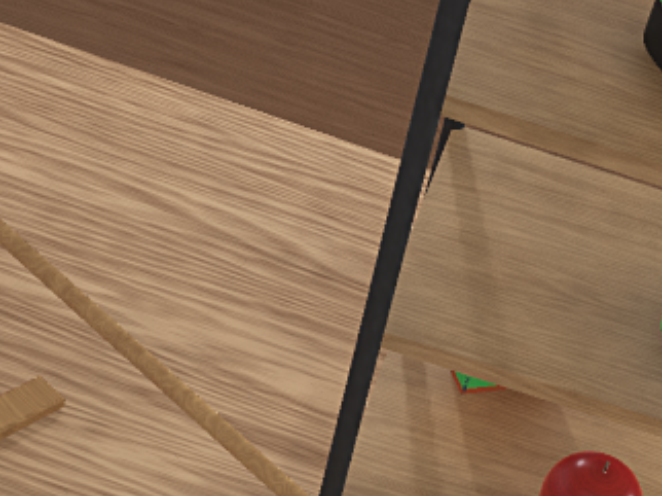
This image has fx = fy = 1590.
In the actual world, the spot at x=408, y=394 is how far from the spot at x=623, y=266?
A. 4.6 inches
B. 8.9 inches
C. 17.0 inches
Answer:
B.
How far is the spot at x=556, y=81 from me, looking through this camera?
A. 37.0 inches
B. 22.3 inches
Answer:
A.
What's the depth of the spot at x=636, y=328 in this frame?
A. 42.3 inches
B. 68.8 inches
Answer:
A.
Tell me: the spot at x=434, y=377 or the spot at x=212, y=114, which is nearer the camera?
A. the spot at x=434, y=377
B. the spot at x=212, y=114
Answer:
A.
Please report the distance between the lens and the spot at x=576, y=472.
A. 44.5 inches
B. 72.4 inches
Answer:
A.
